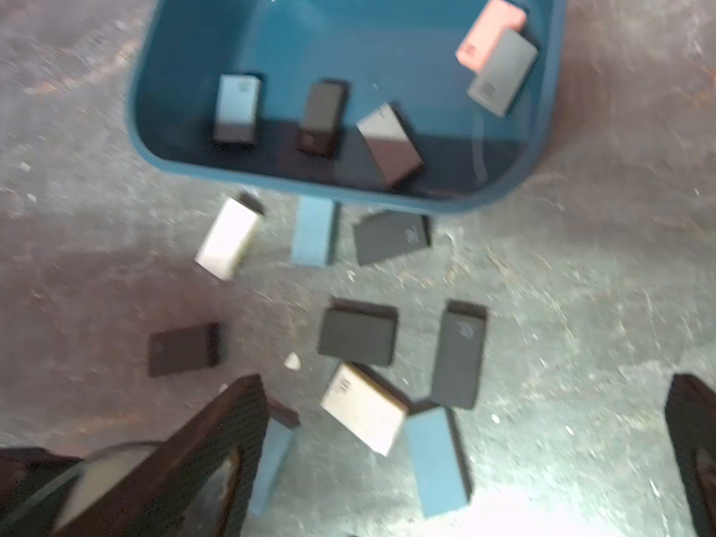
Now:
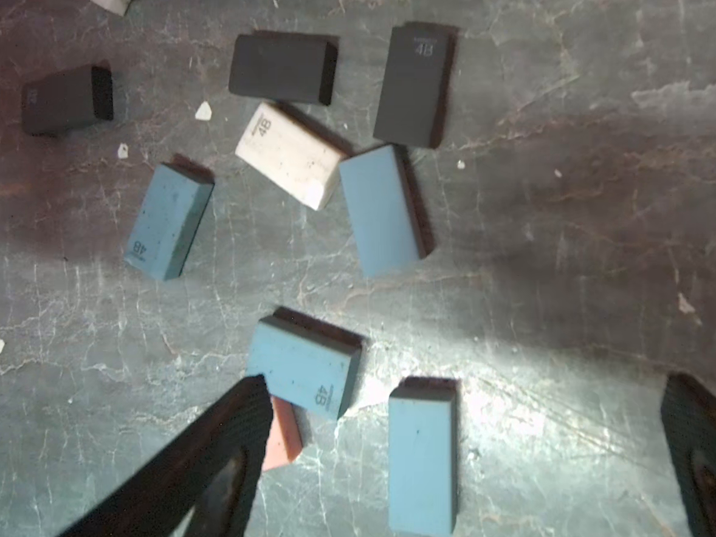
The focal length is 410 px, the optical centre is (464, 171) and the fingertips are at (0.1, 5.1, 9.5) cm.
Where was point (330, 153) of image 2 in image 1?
[396, 410]
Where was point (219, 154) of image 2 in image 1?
[304, 399]
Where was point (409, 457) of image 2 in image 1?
out of view
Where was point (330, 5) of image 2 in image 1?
[393, 282]
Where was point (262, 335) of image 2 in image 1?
out of view
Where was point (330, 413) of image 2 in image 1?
out of view
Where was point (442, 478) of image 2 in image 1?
out of view
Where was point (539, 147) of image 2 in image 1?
[554, 407]
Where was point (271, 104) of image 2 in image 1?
[349, 365]
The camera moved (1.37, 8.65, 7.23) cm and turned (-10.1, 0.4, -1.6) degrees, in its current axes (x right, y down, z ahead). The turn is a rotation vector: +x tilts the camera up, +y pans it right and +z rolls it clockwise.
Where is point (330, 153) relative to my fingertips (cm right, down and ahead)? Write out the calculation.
Match in image 1: (396, 410)
Lens distortion: small, but non-square pixels can throw off triangulation
Depth by eye ≈ 16.8 cm
Right of the camera = (x - centre x) * depth / focal length = (330 - 464) * 16.8 / 410 = -5.5 cm
Down from the camera = (y - centre y) * depth / focal length = (153 - 171) * 16.8 / 410 = -0.7 cm
From the fingertips = (right, down, depth) - fingertips = (-5.5, -0.7, 16.8) - (0.1, 5.1, 9.5) = (-5.6, -5.8, 7.3) cm
Between the fingers? no
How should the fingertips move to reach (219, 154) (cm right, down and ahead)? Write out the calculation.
Match in image 1: (304, 399)
Lens distortion: small, but non-square pixels can throw off triangulation
Depth by eye ≈ 19.0 cm
Right of the camera = (x - centre x) * depth / focal length = (219 - 464) * 19.0 / 410 = -11.4 cm
Down from the camera = (y - centre y) * depth / focal length = (154 - 171) * 19.0 / 410 = -0.8 cm
From the fingertips = (right, down, depth) - fingertips = (-11.4, -0.8, 19.0) - (0.1, 5.1, 9.5) = (-11.5, -5.9, 9.5) cm
Between the fingers? no
